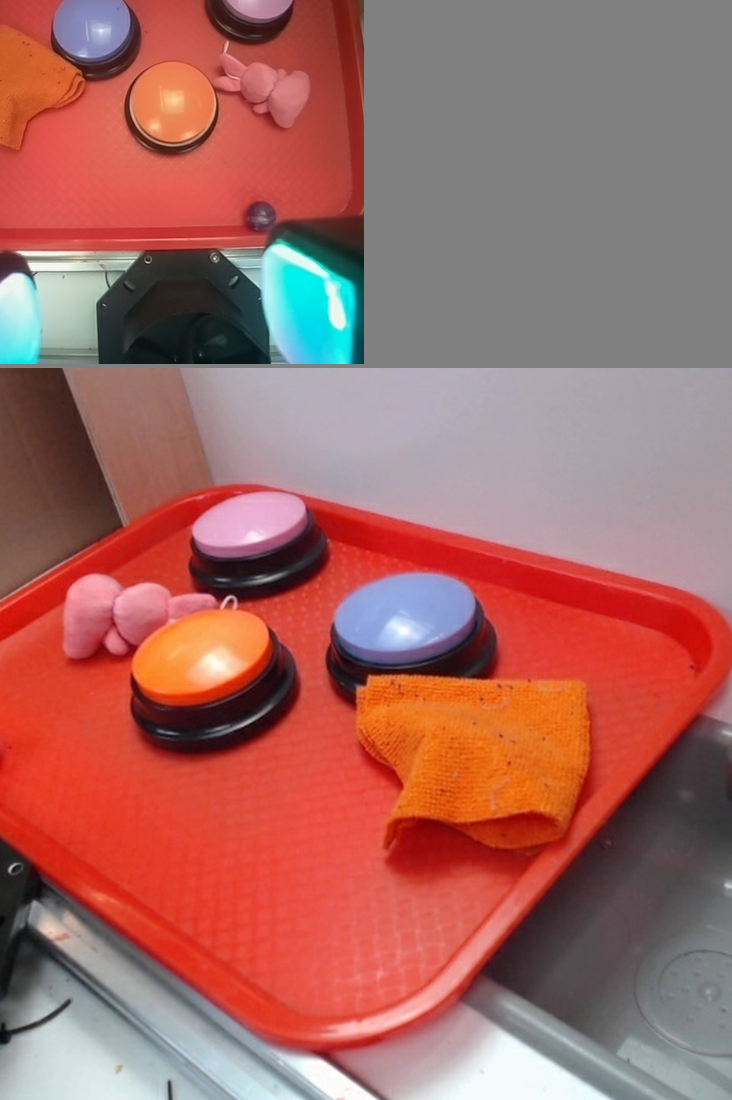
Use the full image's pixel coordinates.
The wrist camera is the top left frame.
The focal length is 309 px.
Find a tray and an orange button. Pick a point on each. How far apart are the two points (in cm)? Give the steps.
Tray: at (104, 201), depth ≈ 29.1 cm
Orange button: at (171, 103), depth ≈ 26.3 cm
Offset across the image ≈ 10.7 cm
Depth offset = 29.1 - 26.3 = 2.8 cm
Total distance = √(offset across the image² + depth offset²) = √(10.7² + 2.8²) = 11.1 cm
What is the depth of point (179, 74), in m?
0.266
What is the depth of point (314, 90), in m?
0.305
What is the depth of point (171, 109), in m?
0.263
